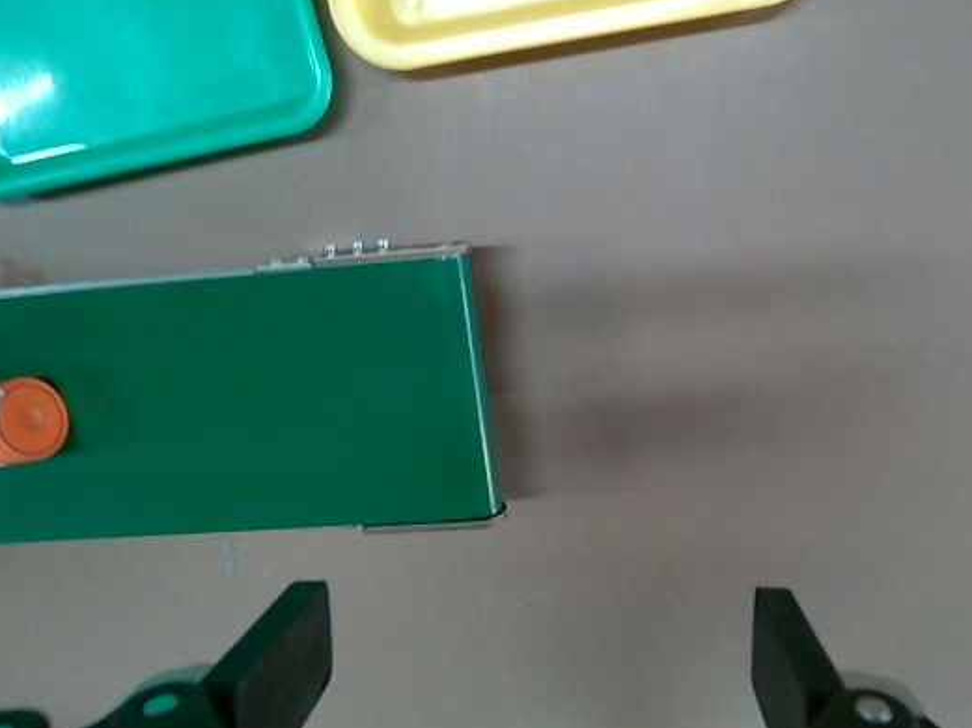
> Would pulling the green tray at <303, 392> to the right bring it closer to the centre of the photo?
Yes
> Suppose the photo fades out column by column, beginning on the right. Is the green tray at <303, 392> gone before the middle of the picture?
No
